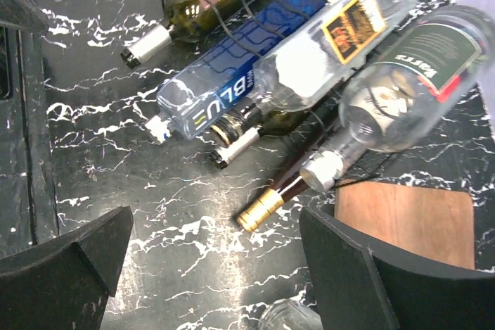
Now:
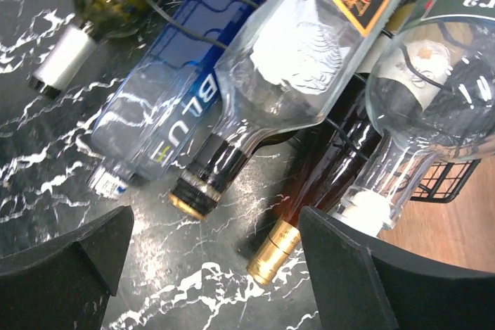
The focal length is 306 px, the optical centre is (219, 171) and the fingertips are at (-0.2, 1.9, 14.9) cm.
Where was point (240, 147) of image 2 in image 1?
[261, 108]
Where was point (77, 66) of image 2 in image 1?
[155, 52]
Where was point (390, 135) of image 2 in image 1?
[349, 126]
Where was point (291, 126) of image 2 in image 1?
[291, 108]
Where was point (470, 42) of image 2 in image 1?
[400, 80]
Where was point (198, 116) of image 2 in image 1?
[228, 102]
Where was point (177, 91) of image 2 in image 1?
[215, 86]
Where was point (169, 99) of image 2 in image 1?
[207, 91]
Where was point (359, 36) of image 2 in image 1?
[340, 63]
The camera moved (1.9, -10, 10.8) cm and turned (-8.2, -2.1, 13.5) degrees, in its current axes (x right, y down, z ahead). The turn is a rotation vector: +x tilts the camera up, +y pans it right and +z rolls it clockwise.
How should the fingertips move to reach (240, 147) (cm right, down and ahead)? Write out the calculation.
In image 1: (261, 108)
Lens distortion: small
With the camera's turn undone = (261, 108) rotated by (8.2, 2.1, -13.5) degrees = (252, 51)
Parallax in y = 51 − 147 = -96 px
Pixels from centre = 51 − 171 = -120 px
Depth = (focal length × move down − pixels from centre × move ahead) ÷ parallax = (306 × (-10) − (-120) × 10.8) ÷ (-96) = (-3060 − (-1296)) ÷ (-96) = -1764 ÷ (-96) = 18.4 cm
Right of the camera = (x − centre x) × depth ÷ focal length = (240 − 219) × 18.4 ÷ 306 = 1.3 cm
Down from the camera = (y − centre y) × depth ÷ focal length = (147 − 171) × 18.4 ÷ 306 = -1.4 cm
From the fingertips = (right, down, depth) − fingertips = (1.3, -1.4, 18.4) − (-0.2, 1.9, 14.9) = (1.5, -3.3, 3.5) cm
Would closing now pinch that exact spot? no
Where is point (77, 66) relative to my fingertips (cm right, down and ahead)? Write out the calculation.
In image 1: (155, 52)
Lens distortion: small
With the camera's turn undone = (155, 52) rotated by (8.2, 2.1, -13.5) degrees = (130, 19)
Parallax in x = 130 − 77 = 53 px
Pixels from centre = 130 − 219 = -89 px
Depth = (focal length × move right − pixels from centre × move ahead) ÷ parallax = (306 × 1.9 − (-89) × 10.8) ÷ 53 = (581.4 − (-961.2)) ÷ 53 = 1542.6 ÷ 53 = 29.1 cm
Right of the camera = (x − centre x) × depth ÷ focal length = (77 − 219) × 29.1 ÷ 306 = -13.5 cm
Down from the camera = (y − centre y) × depth ÷ focal length = (66 − 171) × 29.1 ÷ 306 = -10.0 cm
From the fingertips = (right, down, depth) − fingertips = (-13.5, -10.0, 29.1) − (-0.2, 1.9, 14.9) = (-13.3, -11.9, 14.2) cm
Would closing now pinch that exact spot? no
